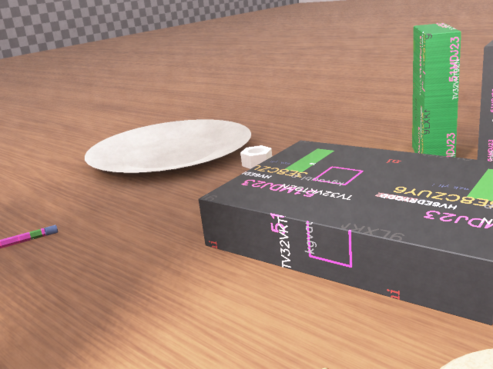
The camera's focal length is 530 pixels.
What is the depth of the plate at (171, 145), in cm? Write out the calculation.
Physical size ≈ 25.8 cm
Endpoints: (84, 158), (251, 134)
Size in pixels = √((251 - 84)² + (158 - 134)²) = 169 px
Depth = focal length · physical size / size in pixels = 530 · 25.8 / 169 = 80.9 cm
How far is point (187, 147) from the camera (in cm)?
85.2
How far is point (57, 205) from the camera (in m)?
0.687
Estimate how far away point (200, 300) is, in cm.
45.0
